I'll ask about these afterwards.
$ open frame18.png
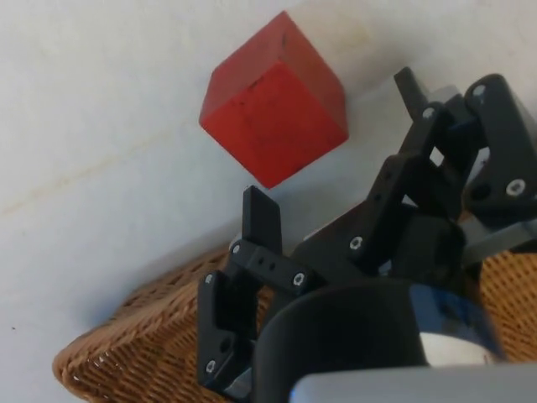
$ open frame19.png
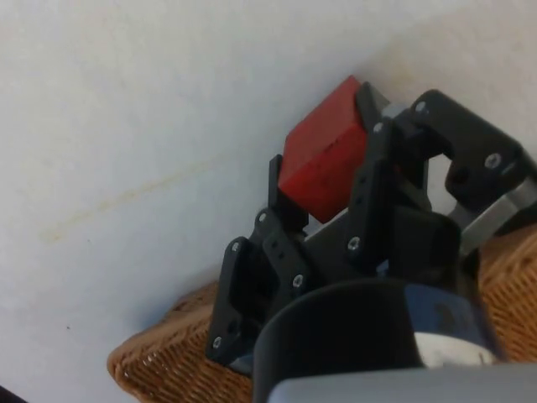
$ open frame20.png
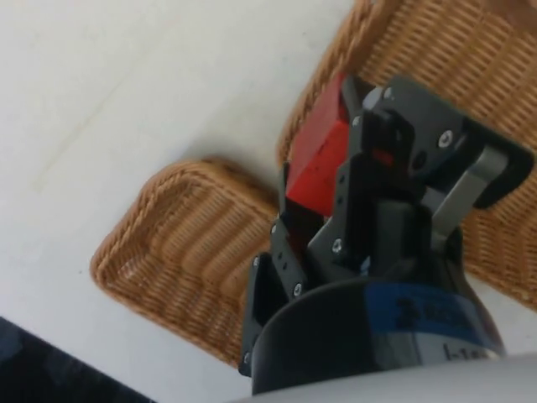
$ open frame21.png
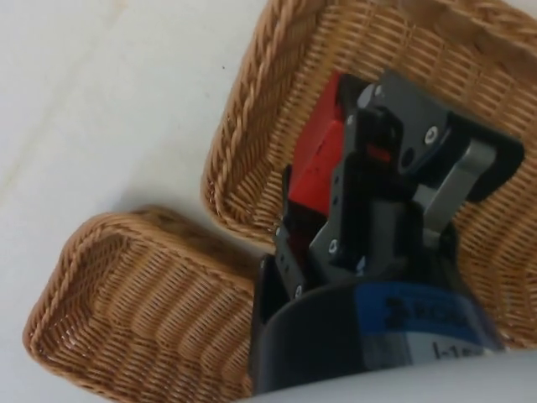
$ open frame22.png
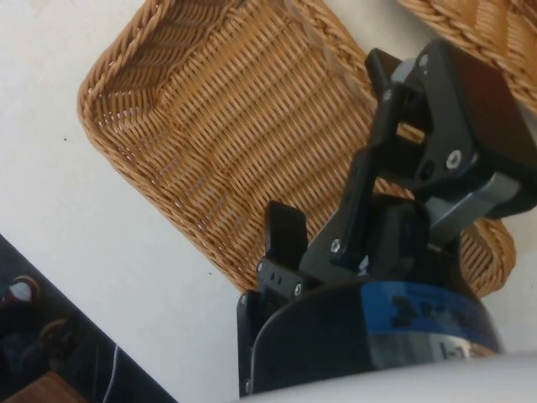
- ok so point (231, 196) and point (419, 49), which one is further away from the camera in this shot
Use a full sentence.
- As for point (231, 196) and point (419, 49), the farther away is point (231, 196).
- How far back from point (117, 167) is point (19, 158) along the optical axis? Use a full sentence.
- Compared with point (117, 167), point (19, 158) is farther from the lens by 11.0 cm.
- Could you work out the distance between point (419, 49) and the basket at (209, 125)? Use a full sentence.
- Point (419, 49) and the basket at (209, 125) are 17.0 cm apart.
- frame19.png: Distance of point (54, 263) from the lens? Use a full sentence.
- Point (54, 263) sits 42.0 cm from the camera.
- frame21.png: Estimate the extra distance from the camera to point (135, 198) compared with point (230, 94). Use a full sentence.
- With point (230, 94) set to zero depth, point (135, 198) sits at 12.7 cm.
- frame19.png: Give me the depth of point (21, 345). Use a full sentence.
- In camera coordinates, point (21, 345) has a depth of 50.9 cm.
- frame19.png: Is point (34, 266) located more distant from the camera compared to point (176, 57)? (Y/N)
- Y
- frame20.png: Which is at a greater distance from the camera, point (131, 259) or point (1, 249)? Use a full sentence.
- In terms of distance to the camera, between point (131, 259) and point (1, 249) the larger belongs to point (1, 249).
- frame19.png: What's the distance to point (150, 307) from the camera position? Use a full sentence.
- Point (150, 307) appears at a camera distance of 43.9 cm.
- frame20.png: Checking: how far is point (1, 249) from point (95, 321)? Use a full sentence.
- The estimated distance from point (95, 321) to point (1, 249) is 14.0 cm.
